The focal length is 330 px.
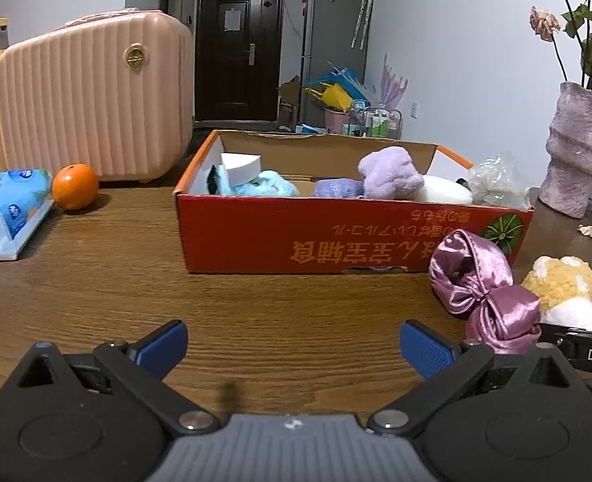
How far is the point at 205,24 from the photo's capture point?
3768 millimetres

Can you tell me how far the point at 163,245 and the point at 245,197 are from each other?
4.69 inches

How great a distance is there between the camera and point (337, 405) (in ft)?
0.565

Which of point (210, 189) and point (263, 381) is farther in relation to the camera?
point (210, 189)

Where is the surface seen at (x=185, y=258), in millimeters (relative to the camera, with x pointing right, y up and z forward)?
(-89, -14, 260)

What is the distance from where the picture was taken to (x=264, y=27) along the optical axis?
12.723ft

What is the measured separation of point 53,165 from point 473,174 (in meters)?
0.530

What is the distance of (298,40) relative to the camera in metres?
4.003

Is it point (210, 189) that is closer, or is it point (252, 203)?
point (252, 203)

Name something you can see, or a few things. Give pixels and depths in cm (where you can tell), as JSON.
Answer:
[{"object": "blue tissue pack", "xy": [2, 211]}, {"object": "red cardboard box", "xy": [341, 237], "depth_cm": 26.0}]

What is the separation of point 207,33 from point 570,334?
4.898 m

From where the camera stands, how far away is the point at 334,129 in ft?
8.504

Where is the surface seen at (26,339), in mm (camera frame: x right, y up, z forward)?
(-199, -73, 179)

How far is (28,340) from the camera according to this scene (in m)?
0.178

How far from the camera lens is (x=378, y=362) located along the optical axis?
202 mm

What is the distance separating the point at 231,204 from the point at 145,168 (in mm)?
240

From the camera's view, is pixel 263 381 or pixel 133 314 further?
pixel 133 314

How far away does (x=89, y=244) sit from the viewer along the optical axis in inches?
11.52
